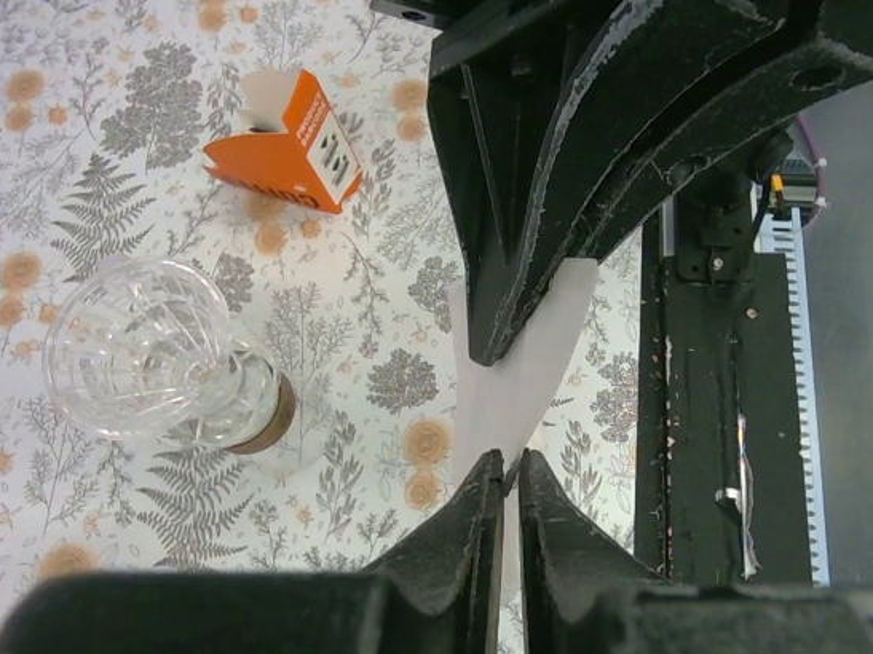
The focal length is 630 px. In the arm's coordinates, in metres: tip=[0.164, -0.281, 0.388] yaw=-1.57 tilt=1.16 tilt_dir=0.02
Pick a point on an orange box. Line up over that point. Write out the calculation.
Orange box: at (292, 155)
Spot straight below the gripper: (540, 541)
Offset right in the image ≈ -0.194 m
Offset up in the image ≈ 0.301 m
Image right, in the arm's axes = (cos(yaw), sin(yaw)) = (cos(-1.57), sin(-1.57)) = (0.001, -1.000)
Image up, in the arm's axes = (-sin(yaw), cos(yaw)) = (1.000, 0.001)
Move = offset right · image right + offset up · image up = -0.194 · (0.001, -1.000) + 0.301 · (1.000, 0.001) = (0.301, 0.194) m
Target = tip + move = (0.164, -0.281) + (0.301, 0.194) = (0.465, -0.087) m
Length of the move = √(0.301² + 0.194²) = 0.358 m
Lined up before moving (within 0.02 m)? 0.358 ≥ 0.02, so no
